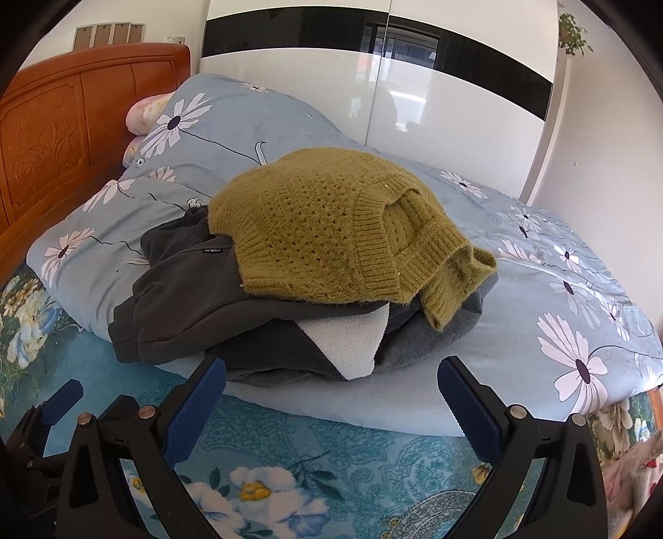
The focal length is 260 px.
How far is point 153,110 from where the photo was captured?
0.554 m

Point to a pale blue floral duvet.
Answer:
[560, 299]

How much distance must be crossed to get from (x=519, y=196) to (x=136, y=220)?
1.876 m

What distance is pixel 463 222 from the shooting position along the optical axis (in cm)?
60.6

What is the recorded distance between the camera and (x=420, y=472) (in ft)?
0.670

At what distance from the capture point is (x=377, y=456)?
219mm

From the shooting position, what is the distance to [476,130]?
3.515 ft

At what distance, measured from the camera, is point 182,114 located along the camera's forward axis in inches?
20.70

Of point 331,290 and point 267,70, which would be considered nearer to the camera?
point 331,290

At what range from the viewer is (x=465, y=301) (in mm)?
272

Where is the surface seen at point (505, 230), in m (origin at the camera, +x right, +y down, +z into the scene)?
(0.527, -0.162, 0.622)

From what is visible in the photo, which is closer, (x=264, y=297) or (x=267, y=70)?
(x=264, y=297)

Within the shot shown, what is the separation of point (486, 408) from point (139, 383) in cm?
34.7

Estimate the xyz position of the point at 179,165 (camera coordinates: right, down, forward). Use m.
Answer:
(-0.375, -0.296, 0.500)

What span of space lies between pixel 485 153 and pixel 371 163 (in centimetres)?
139.1

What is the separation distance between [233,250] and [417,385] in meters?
0.241

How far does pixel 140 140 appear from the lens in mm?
653

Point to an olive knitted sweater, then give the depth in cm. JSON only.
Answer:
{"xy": [332, 232], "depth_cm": 20.9}

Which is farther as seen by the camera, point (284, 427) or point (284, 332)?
point (284, 427)
